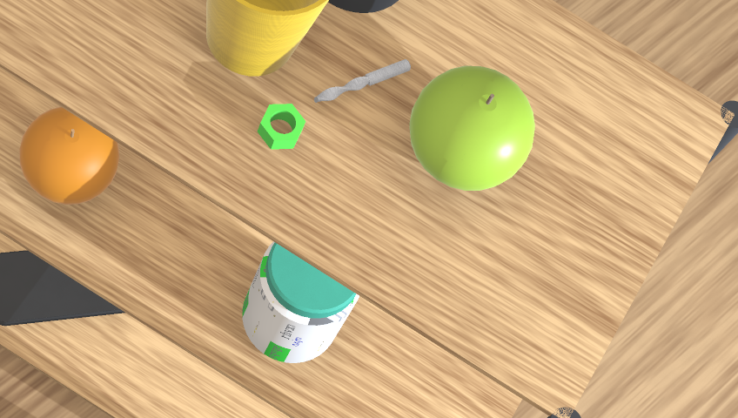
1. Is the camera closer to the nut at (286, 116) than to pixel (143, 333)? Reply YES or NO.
YES
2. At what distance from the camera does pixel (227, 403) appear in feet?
about 5.2 feet
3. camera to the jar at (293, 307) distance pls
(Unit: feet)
about 4.0 feet
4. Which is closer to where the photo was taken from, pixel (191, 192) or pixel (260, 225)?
pixel (260, 225)
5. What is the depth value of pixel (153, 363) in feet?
about 5.2 feet
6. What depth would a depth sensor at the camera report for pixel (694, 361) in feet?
about 5.6 feet
